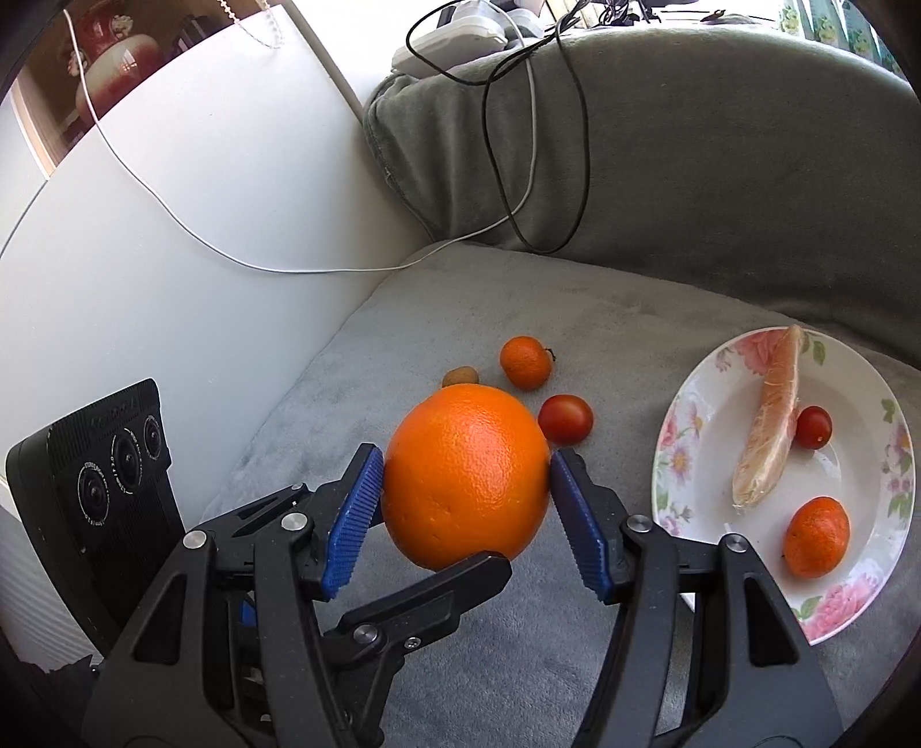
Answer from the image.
Edge to edge, the cherry tomato at [564, 419] spans 0.03 m.
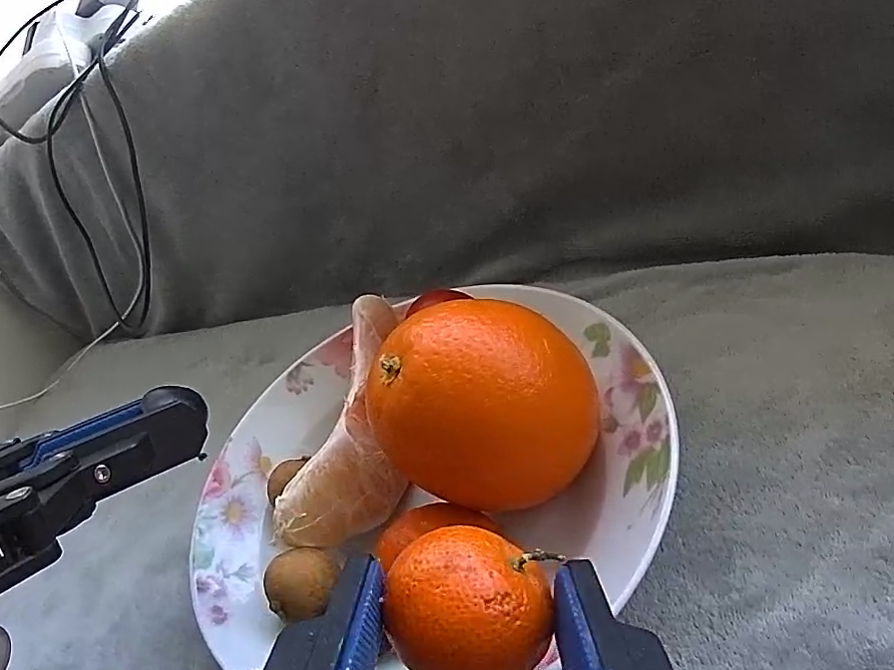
Edge to edge, the large orange at [483, 395] spans 0.07 m.
